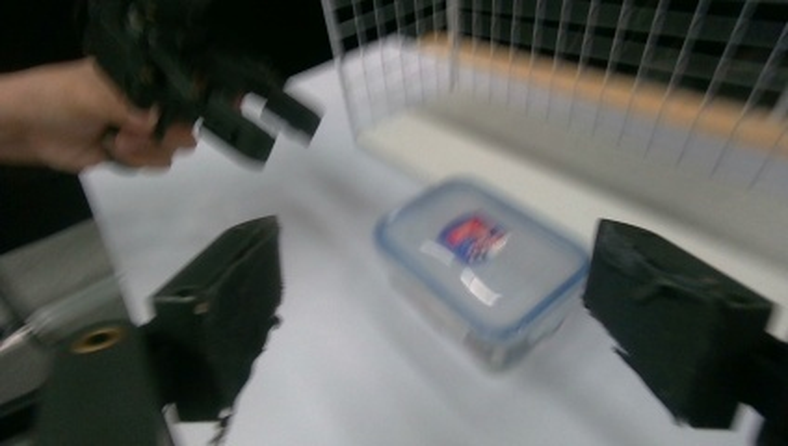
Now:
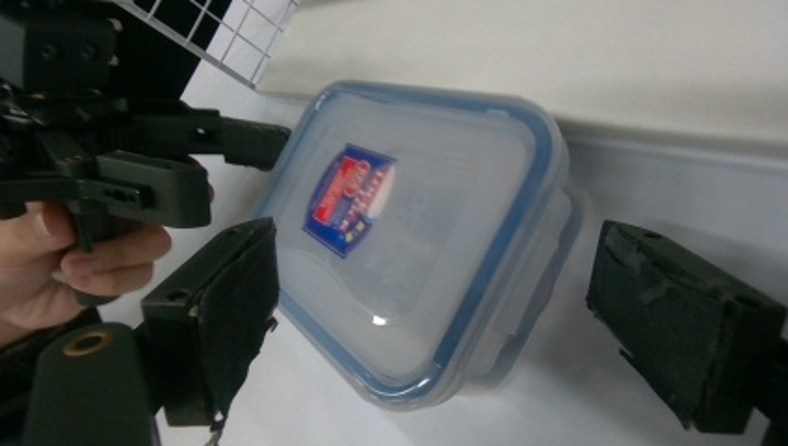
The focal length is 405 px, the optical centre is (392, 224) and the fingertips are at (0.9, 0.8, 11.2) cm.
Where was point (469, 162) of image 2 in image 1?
[551, 255]
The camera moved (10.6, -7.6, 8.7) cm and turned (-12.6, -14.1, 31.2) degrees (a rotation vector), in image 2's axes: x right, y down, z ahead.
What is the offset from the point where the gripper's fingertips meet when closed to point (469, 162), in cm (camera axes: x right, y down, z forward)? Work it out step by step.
In image 1: (551, 255)
Lens distortion: small
Without the rotation = (551, 255) rotated by (12.6, 14.1, -31.2) degrees = (650, 34)
Parallax in x = 650 − 469 = 181 px
Pixels from centre = 650 − 392 = 258 px
Depth = (focal length × move right − pixels from centre × move ahead) / parallax = (405 × 10.6 − 258 × 8.7) / 181 = (4293 − 2244.6) / 181 = 2048.4 / 181 = 11.3 cm
Right of the camera = (x − centre x) × depth / focal length = (469 − 392) × 11.3 / 405 = 2.1 cm
Down from the camera = (y − centre y) × depth / focal length = (162 − 224) × 11.3 / 405 = -1.7 cm
From the fingertips = (right, down, depth) − fingertips = (2.1, -1.7, 11.3) − (0.9, 0.8, 11.2) = (1.2, -2.5, 0.1) cm
Between the fingers? no
